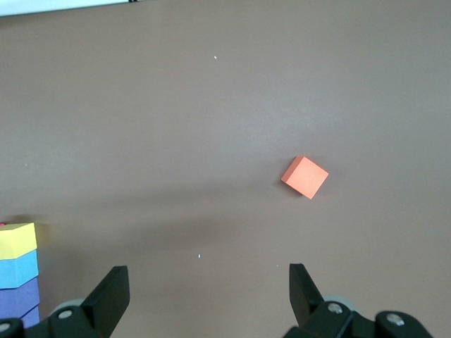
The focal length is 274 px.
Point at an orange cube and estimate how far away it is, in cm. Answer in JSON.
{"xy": [306, 177], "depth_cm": 52.3}
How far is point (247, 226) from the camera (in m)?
0.593
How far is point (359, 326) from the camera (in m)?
0.100
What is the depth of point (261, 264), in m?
0.597
